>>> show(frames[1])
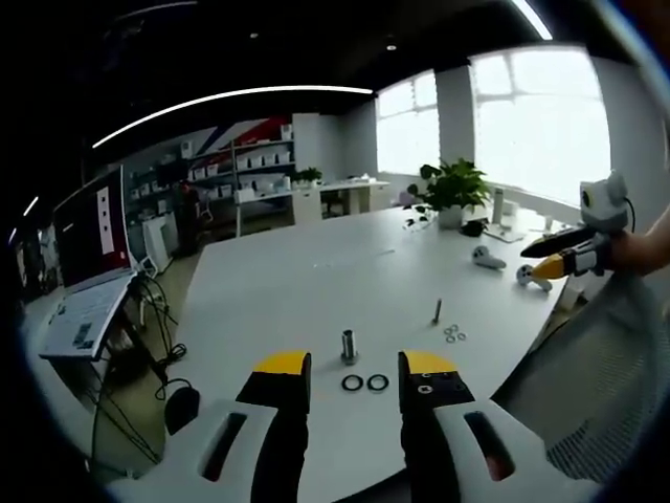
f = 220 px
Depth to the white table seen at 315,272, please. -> The white table seen at 315,272 is at a depth of 26.5in.
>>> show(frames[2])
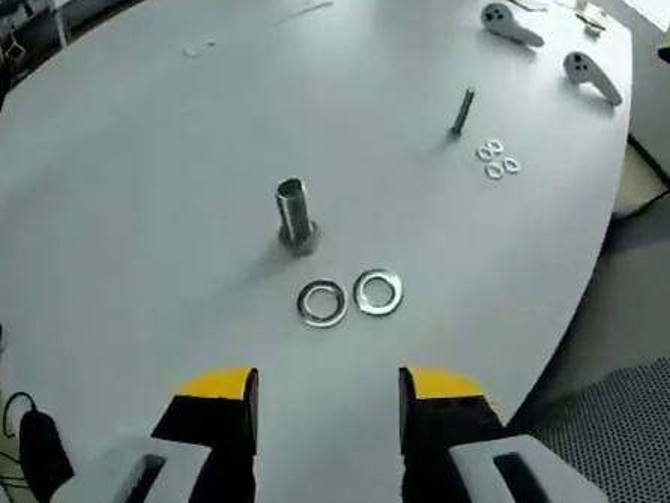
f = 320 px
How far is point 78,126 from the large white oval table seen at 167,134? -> From point 78,126 to the large white oval table seen at 167,134 it is 7.6in.
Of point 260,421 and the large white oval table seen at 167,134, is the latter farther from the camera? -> yes
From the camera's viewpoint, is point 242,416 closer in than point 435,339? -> yes
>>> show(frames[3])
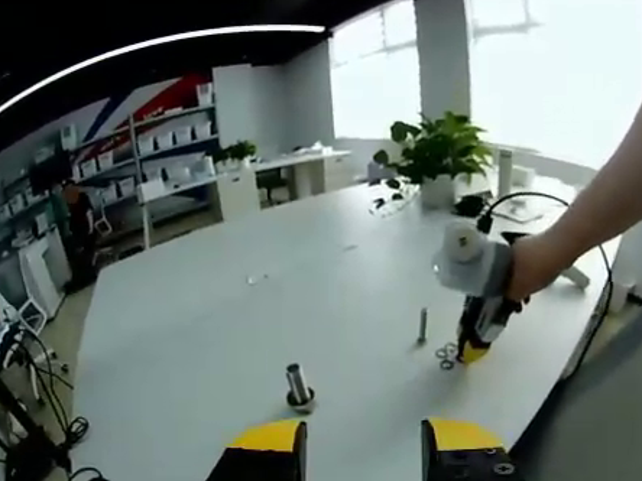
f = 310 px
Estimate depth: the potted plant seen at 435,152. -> Along the camera's viewing axis, the potted plant seen at 435,152 is 37.5in out.
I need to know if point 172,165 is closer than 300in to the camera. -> yes
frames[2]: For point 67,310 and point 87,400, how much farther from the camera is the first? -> Depth-wise, point 67,310 exceeds point 87,400 by 1.3in.
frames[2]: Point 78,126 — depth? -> The distance from the camera to point 78,126 is 12.8in.
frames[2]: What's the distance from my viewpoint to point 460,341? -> The z-distance from the camera to point 460,341 is 8.3in.
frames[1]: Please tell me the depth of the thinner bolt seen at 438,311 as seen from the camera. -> The thinner bolt seen at 438,311 appears at a camera distance of 16.4in.
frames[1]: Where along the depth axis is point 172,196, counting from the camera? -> The distance between the lens and point 172,196 is 113.7in.
